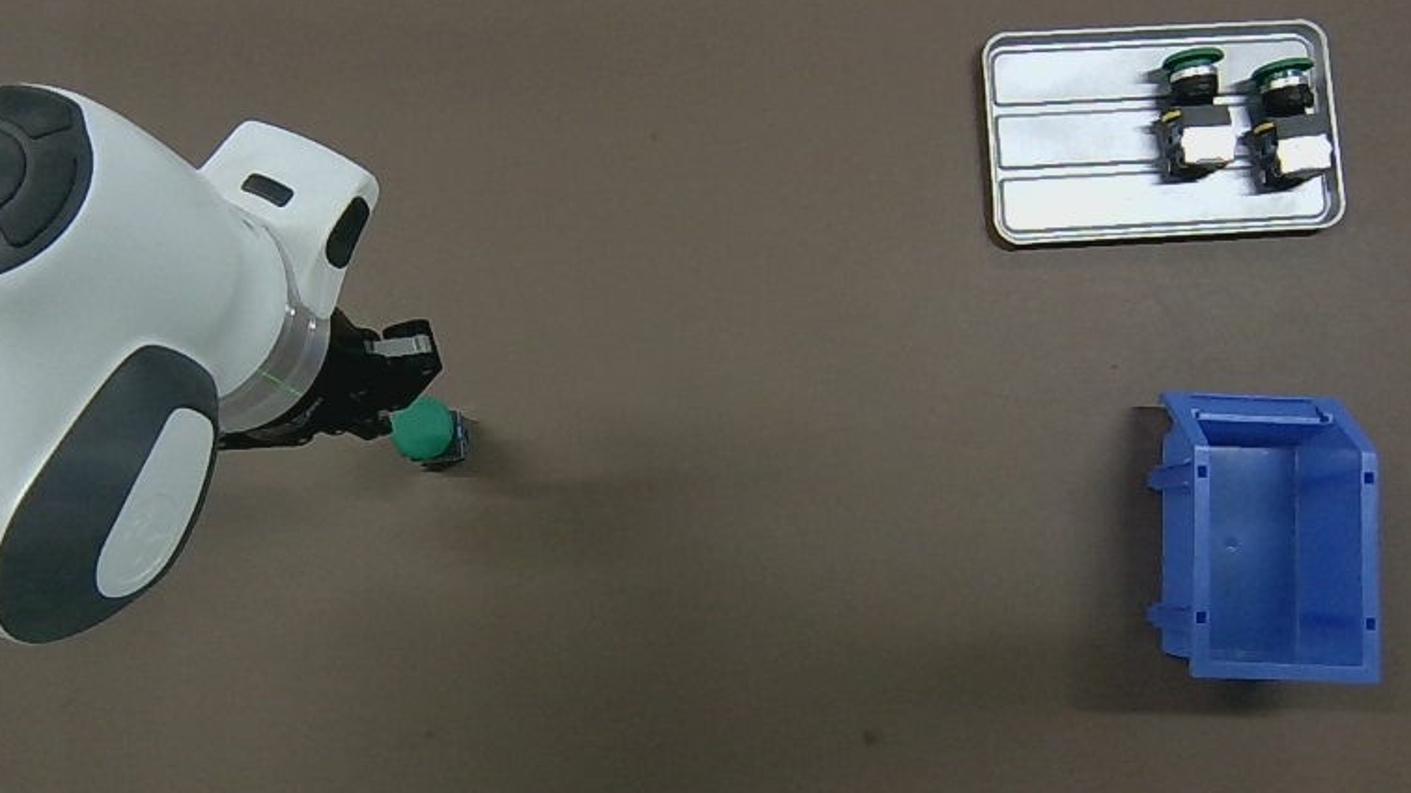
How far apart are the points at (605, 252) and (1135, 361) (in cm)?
36.3
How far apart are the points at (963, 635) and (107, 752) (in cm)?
56.5
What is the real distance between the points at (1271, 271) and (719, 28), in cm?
41.1
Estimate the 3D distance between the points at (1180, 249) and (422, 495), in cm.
53.6
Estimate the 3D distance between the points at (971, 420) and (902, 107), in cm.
22.1
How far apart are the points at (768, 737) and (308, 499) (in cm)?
34.1
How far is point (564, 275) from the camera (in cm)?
86.2
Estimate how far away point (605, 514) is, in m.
0.846
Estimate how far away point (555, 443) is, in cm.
85.2
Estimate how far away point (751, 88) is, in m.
0.875
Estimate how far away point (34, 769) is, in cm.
82.1
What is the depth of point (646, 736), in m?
0.839
